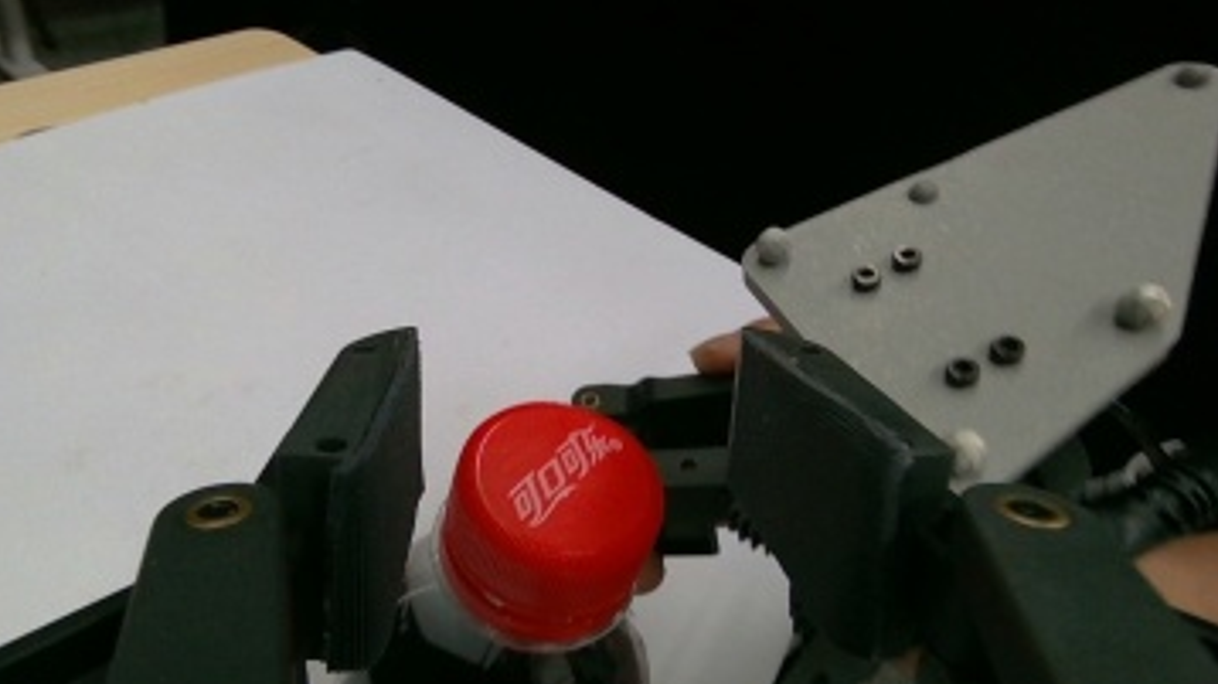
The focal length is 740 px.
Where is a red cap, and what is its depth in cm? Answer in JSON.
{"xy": [556, 501], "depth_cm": 9.3}
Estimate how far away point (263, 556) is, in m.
0.065
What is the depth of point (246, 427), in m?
0.329
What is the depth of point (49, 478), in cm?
29.0
